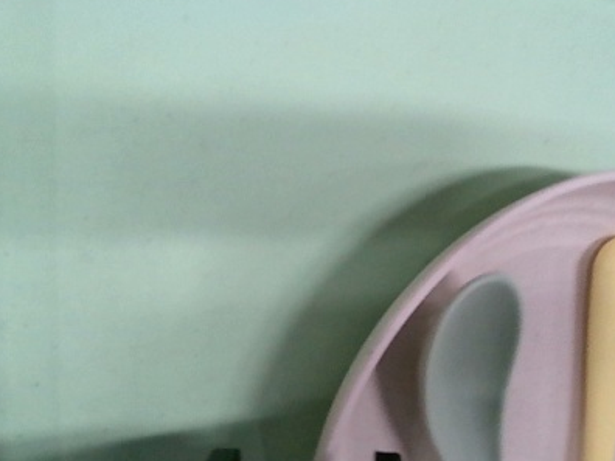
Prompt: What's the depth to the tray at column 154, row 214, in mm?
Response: Roughly 142mm from the viewpoint.

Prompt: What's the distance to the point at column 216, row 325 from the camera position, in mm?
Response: 152mm from the camera.

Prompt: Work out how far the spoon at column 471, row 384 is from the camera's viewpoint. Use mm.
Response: The depth is 174mm.

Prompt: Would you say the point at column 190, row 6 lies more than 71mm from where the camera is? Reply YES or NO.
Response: YES.

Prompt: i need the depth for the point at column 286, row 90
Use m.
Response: Looks like 0.150m.

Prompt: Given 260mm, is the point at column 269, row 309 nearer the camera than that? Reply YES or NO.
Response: YES.

